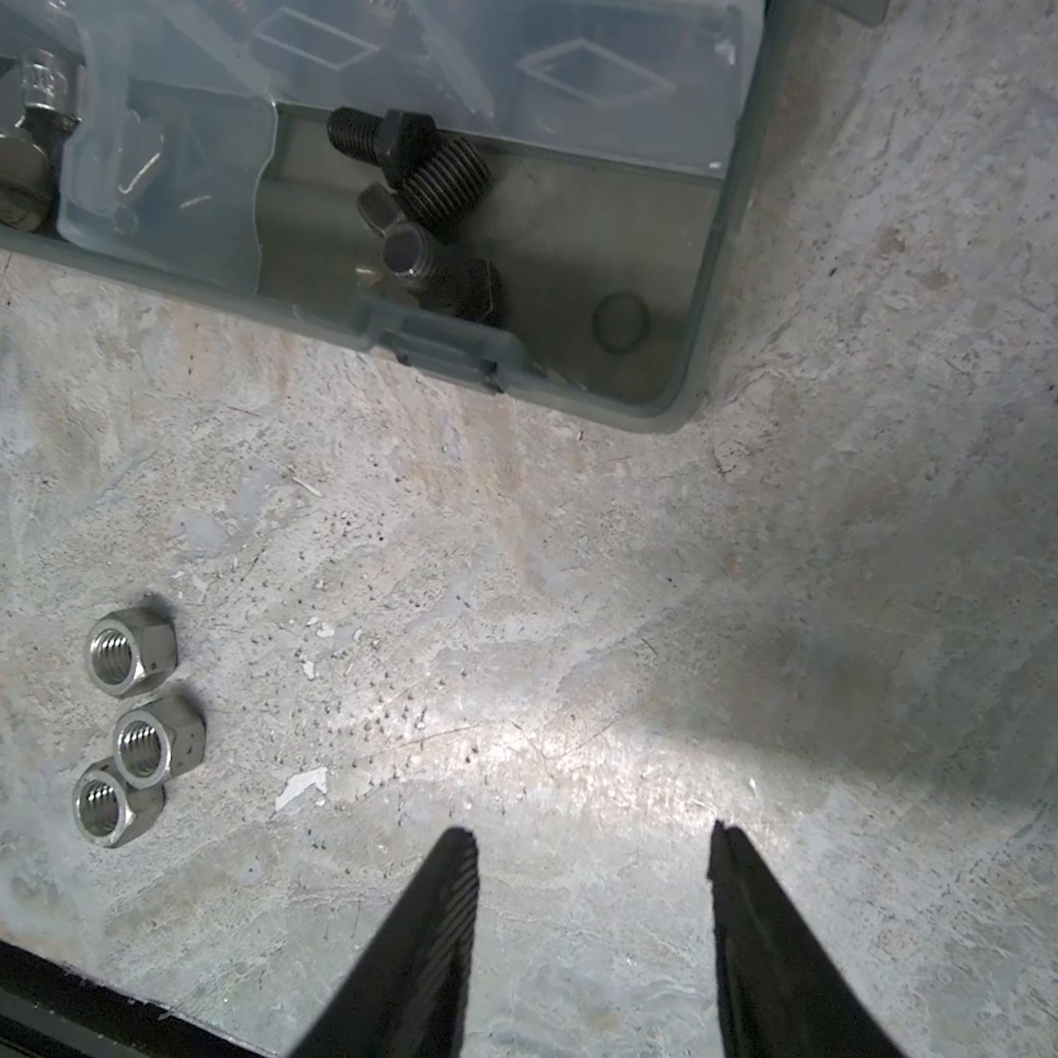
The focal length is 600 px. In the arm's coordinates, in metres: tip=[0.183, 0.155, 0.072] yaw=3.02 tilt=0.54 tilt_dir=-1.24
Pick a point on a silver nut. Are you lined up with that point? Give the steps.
Silver nut: pixel (132, 637)
Going straight down, the gripper lands at: (642, 723)
Offset right in the picture ≈ -0.158 m
Offset up in the picture ≈ 0.017 m
Picture right, in the arm's axes = (cos(yaw), sin(yaw)) = (cos(3.02), sin(3.02)) = (-0.993, 0.121)
Picture up, in the arm's axes = (-sin(yaw), cos(yaw)) = (-0.121, -0.993)
Move = offset right * picture right + offset up * picture up = -0.158 * (-0.993, 0.121) + 0.017 * (-0.121, -0.993) = (0.155, -0.036) m
Target = tip + move = (0.183, 0.155) + (0.155, -0.036) = (0.338, 0.119) m
Length of the move = sqrt(0.155^2 + (-0.036)^2) = 0.159 m
Lined up (within 0.02 m)? 0.159 >= 0.02, so no
